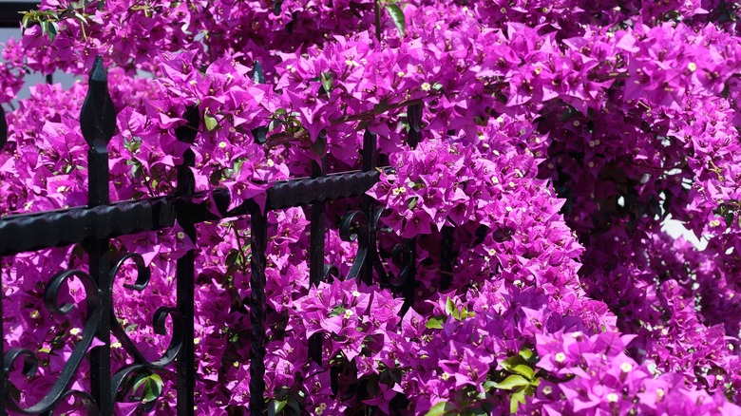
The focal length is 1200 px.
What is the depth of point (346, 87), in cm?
162.6
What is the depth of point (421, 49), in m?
1.610
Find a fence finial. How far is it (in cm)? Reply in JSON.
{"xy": [98, 110], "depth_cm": 144.1}
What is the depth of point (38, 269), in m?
1.548
